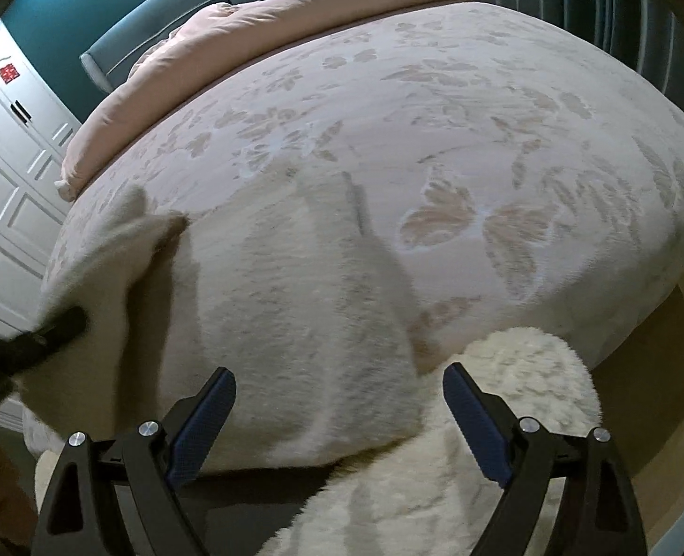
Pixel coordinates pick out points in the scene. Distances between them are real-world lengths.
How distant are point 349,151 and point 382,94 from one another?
0.415 feet

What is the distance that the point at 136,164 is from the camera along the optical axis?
535 millimetres

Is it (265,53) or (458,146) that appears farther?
(265,53)

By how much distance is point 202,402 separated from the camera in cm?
8.4

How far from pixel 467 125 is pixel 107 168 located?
1038 millimetres

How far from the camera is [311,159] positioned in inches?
11.57

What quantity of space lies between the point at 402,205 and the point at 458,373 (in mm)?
156

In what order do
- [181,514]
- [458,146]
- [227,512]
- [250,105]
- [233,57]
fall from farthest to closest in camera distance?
[233,57] > [250,105] > [458,146] > [227,512] > [181,514]

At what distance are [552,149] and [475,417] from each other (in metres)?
0.260

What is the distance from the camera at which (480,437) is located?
76mm

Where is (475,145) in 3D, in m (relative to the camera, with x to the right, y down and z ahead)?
(0.127, -0.127, 0.234)

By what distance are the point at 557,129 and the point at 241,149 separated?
0.394 meters

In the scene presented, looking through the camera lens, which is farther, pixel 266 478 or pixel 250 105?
pixel 250 105

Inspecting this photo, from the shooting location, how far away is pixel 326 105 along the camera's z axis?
348mm

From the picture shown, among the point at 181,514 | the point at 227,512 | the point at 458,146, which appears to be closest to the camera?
the point at 181,514

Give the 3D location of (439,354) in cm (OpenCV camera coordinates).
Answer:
(6.0, 4.6, 16.7)

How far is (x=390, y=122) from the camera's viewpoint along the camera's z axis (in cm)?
28.7

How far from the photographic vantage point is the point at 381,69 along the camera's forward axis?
1.200 ft

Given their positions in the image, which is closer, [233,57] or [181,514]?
[181,514]

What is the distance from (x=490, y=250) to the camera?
18.2cm

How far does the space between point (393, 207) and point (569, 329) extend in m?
0.164

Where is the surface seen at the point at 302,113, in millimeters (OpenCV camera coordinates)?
(-54, -230, 356)

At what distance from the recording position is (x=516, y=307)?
0.161m
